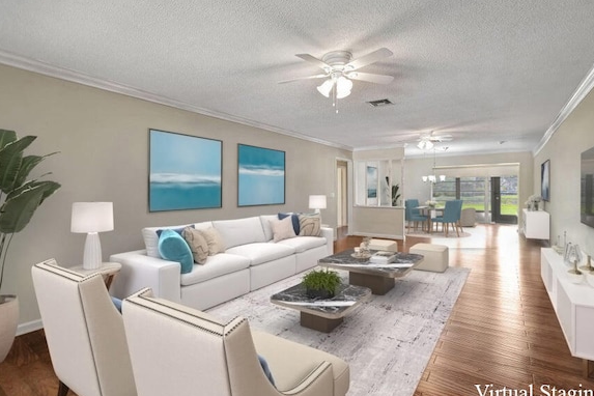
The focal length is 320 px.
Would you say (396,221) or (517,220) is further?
(517,220)

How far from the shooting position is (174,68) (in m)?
3.12

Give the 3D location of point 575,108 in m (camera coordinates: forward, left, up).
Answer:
(4.14, -3.61, 1.16)

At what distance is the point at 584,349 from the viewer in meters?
2.24

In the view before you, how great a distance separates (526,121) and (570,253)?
322 centimetres

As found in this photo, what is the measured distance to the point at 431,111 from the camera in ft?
15.9

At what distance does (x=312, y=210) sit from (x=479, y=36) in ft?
17.4

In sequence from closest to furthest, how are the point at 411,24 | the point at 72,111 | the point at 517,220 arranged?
1. the point at 411,24
2. the point at 72,111
3. the point at 517,220

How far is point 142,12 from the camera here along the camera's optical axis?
2133 millimetres

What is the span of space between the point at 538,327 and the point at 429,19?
2908mm

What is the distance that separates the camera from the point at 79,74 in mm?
3198

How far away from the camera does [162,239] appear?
11.0 feet

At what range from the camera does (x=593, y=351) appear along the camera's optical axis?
7.26 ft

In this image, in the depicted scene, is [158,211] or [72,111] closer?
[72,111]

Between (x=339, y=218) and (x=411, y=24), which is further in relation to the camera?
(x=339, y=218)

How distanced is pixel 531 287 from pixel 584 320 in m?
2.20

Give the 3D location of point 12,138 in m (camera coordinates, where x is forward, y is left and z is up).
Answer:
(2.61, 2.35, 0.49)

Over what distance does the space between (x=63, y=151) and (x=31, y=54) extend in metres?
0.90

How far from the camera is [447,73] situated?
326 centimetres

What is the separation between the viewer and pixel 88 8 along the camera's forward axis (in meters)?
2.08

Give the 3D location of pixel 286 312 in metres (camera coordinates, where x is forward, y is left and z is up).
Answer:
(3.41, 0.11, -1.21)

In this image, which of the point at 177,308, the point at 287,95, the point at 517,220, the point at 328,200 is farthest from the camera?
the point at 517,220

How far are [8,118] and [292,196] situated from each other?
182 inches
